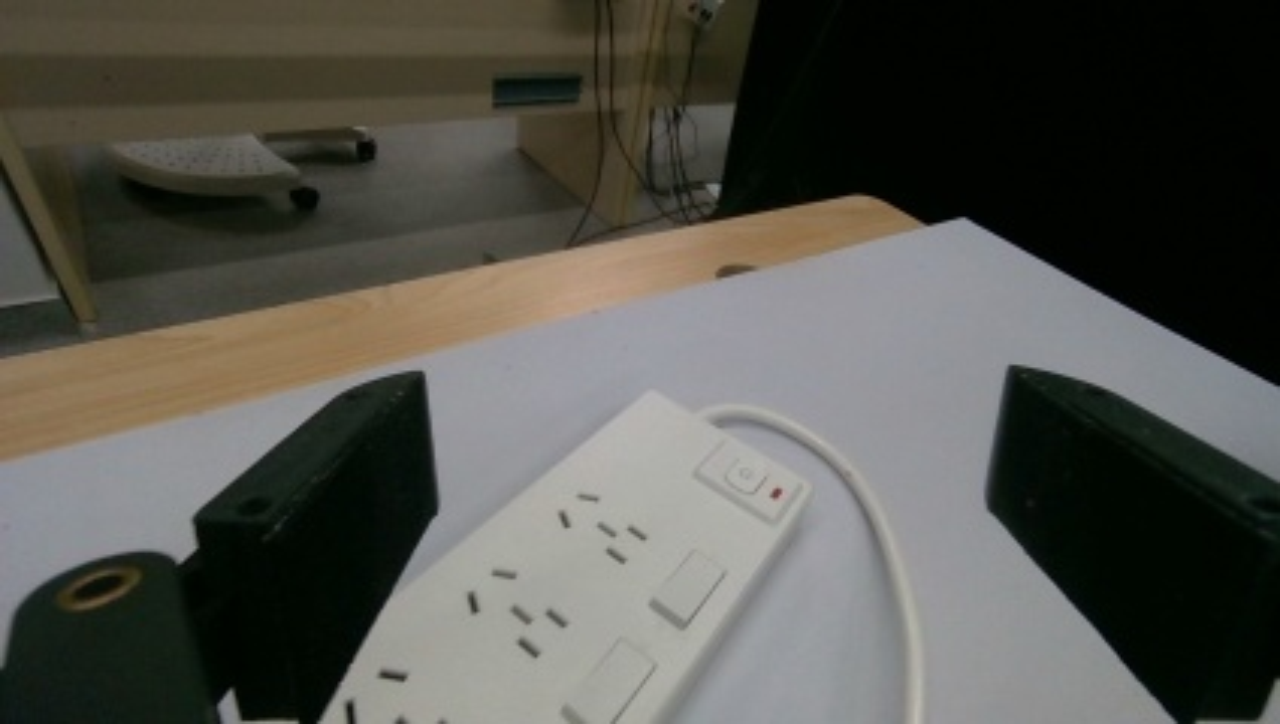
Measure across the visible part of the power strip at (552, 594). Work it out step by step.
Physical size ≈ 8.5 cm
Endpoints: (470, 534), (680, 687)
Apparent size = √((680 - 470)² + (687 - 534)²) = 260 px
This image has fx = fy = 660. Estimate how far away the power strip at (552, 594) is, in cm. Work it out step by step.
Depth = focal length · physical size / apparent size = 660 · 8.5 / 260 = 21.6 cm
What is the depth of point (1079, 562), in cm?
8.0
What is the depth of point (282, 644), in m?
0.063
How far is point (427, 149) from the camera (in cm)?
200.9
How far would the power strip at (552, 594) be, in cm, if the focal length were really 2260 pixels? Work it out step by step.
Depth = focal length · physical size / apparent size = 2260 · 8.5 / 260 = 73.9 cm
